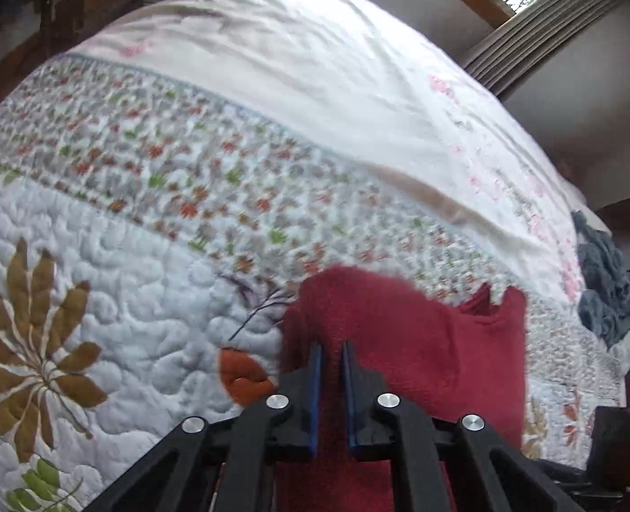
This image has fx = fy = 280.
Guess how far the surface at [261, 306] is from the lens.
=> Maybe 166 mm.
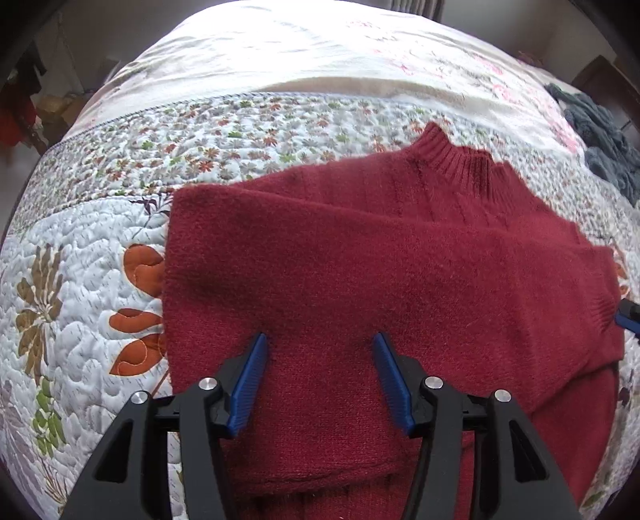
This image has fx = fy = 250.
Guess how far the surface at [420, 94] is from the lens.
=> Maybe 246 mm.
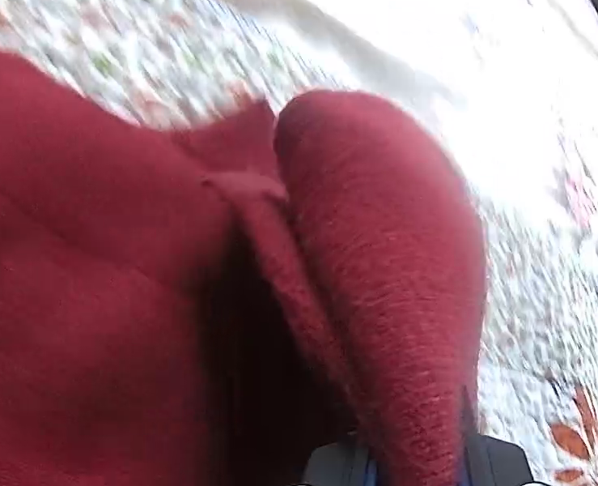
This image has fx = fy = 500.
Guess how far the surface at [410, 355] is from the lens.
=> Maybe 88 mm.
